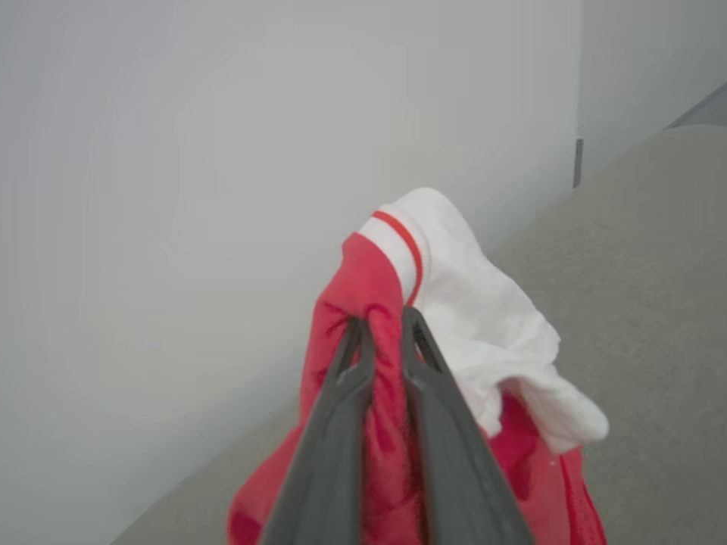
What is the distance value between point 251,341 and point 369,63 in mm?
367

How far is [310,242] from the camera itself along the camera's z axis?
1.538ft

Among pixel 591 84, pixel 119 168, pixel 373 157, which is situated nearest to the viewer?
pixel 119 168

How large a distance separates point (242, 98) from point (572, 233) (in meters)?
0.42

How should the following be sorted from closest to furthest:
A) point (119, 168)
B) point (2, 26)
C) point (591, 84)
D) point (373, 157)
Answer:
point (2, 26) < point (119, 168) < point (373, 157) < point (591, 84)

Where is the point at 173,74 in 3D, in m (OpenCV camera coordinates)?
(-0.163, -0.170, 0.320)

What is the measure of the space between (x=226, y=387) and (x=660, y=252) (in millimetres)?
567

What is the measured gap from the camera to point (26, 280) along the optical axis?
0.35 meters

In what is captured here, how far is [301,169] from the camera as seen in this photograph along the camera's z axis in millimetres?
415

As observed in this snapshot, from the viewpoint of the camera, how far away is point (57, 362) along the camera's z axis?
15.70 inches

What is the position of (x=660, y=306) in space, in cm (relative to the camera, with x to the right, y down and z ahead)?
(30.2, 3.5, 35.4)

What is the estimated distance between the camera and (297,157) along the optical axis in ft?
1.33

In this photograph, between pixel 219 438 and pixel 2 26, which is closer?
pixel 2 26

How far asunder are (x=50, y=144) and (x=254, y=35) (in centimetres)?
19.2

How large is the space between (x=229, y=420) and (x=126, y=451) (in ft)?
0.42

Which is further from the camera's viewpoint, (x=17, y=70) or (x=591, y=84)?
(x=591, y=84)

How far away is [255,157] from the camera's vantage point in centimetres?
38.6

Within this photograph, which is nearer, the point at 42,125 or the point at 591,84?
the point at 42,125

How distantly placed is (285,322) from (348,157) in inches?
9.24

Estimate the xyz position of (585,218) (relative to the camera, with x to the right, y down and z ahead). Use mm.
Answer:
(297, -73, 475)

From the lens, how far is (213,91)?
1.114 feet

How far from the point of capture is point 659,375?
0.32 meters

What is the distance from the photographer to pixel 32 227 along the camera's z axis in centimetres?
32.9
